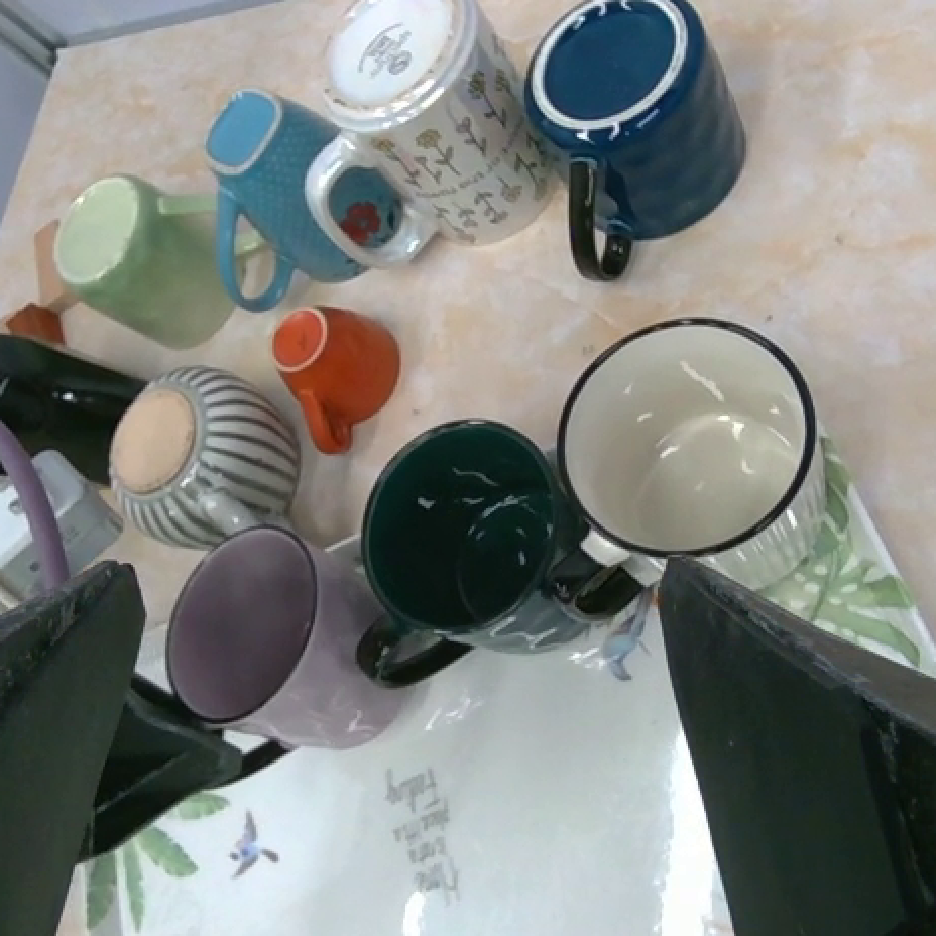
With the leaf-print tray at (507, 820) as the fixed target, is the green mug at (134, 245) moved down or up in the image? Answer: down
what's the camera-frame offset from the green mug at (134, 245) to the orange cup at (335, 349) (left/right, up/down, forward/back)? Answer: 12.2 cm right / 6.7 cm down / 4.4 cm back
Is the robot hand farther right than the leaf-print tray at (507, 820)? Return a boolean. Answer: false
